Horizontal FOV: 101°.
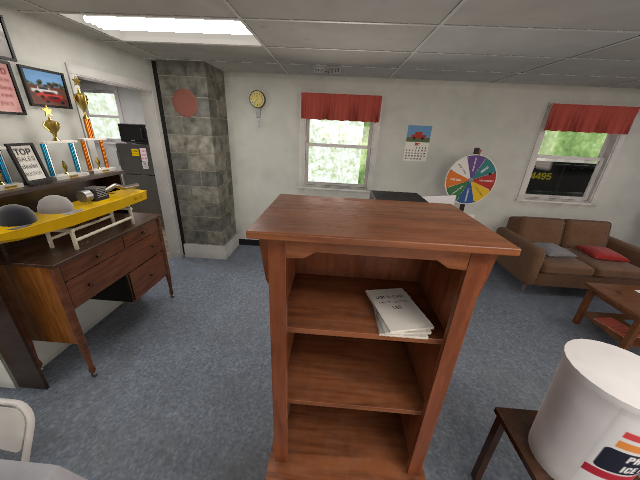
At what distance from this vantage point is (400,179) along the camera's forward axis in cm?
366.1

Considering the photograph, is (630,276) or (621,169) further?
(621,169)

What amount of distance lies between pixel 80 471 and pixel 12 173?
72.20 inches

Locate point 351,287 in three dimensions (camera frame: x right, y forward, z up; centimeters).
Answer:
(11.9, 100.5, -18.0)

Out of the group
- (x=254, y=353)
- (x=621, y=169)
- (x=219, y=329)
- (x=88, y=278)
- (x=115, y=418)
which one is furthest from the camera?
(x=621, y=169)

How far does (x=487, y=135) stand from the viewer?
338.7 centimetres

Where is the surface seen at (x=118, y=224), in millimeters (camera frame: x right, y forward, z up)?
(-1670, 2199, 128)

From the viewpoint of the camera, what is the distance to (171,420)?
5.480 ft

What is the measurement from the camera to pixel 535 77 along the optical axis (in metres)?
2.807

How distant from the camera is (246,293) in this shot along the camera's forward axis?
2.975 metres

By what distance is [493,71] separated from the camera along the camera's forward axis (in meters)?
2.642

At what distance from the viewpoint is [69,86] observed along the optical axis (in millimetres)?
2042

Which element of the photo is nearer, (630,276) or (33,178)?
(33,178)

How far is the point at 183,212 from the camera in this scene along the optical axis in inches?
137.57

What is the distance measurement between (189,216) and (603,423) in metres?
3.853

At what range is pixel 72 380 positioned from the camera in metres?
1.893

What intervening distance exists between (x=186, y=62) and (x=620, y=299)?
479.3 centimetres

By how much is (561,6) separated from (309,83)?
2.508 m

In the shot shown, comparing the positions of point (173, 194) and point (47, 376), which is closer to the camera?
point (47, 376)

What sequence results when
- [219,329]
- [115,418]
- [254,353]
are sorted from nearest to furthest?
[115,418]
[254,353]
[219,329]

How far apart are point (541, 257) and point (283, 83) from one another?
3.666 metres

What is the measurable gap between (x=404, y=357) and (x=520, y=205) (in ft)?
12.109

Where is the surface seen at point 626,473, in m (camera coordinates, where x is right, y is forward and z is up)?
(1.016, 0.879, -0.774)
